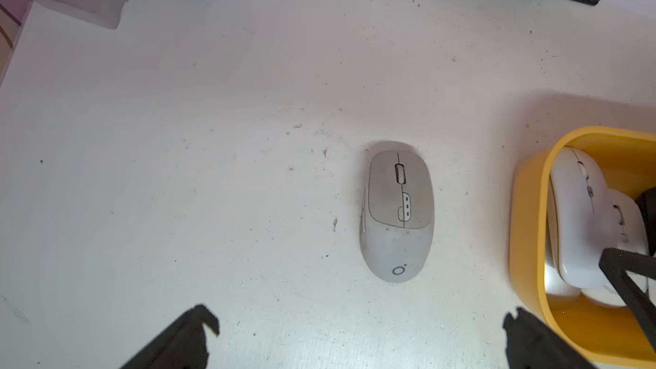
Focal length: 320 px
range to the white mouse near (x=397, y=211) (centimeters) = 26.2
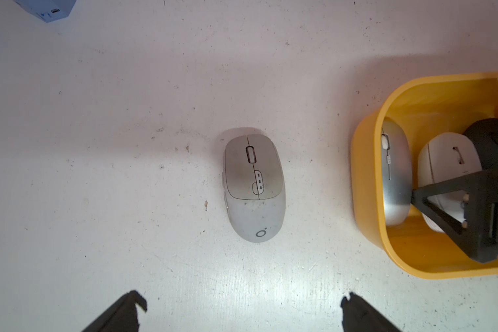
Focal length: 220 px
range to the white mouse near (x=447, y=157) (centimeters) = 22.3
